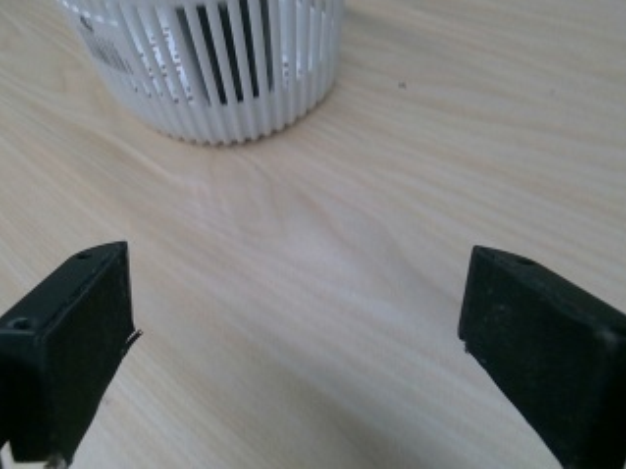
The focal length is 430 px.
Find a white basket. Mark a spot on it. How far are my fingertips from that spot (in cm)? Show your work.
Where the fingertips would meet: at (288, 258), depth ≈ 11.2 cm
White basket: at (216, 65), depth ≈ 18.6 cm
Forward = object depth - fingertip depth = 18.6 - 11.2 = 7.4 cm
Right of the fingertips ≈ -2.5 cm
Down from the fingertips ≈ -8.0 cm
Total distance = √(forward² + right² + down²) = √(7.4² + (-2.5)² + (-8.0)²) = 11.2 cm
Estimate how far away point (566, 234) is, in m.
0.18
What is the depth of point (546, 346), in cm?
7.4
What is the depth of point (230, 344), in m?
0.18
